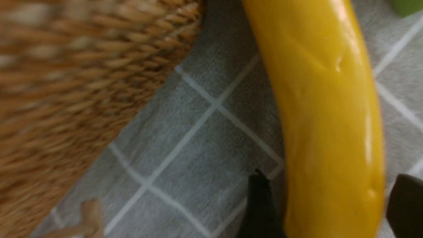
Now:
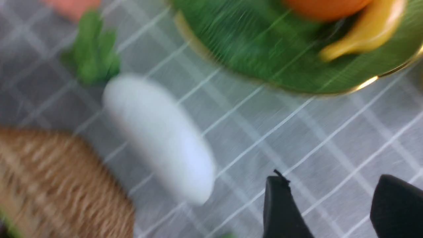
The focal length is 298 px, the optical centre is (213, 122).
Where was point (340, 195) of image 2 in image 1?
out of view
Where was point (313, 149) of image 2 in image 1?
out of view
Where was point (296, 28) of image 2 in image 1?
out of view
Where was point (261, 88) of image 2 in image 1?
out of view
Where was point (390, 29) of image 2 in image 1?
out of view
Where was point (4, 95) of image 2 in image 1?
out of view
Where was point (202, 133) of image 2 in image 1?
out of view
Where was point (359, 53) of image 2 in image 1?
out of view
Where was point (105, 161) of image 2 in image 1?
out of view
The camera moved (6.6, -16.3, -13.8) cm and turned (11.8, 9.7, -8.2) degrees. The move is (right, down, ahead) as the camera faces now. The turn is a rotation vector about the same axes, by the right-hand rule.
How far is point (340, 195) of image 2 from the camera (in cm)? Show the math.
Match in image 1: out of view, so can't triangulate
Estimated depth ~ 28.1 cm
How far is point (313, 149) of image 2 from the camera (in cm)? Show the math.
Match in image 1: out of view, so can't triangulate
Estimated depth ~ 28.5 cm
